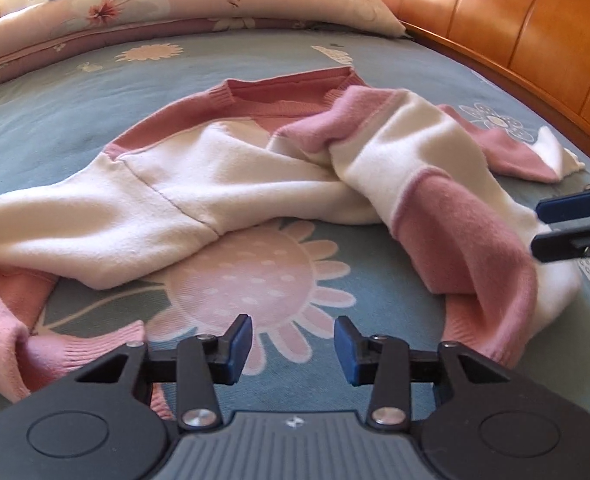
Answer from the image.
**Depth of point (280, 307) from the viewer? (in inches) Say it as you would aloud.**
eight inches

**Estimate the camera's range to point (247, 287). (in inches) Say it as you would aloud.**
eight inches

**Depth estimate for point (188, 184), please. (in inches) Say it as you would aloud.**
ten inches

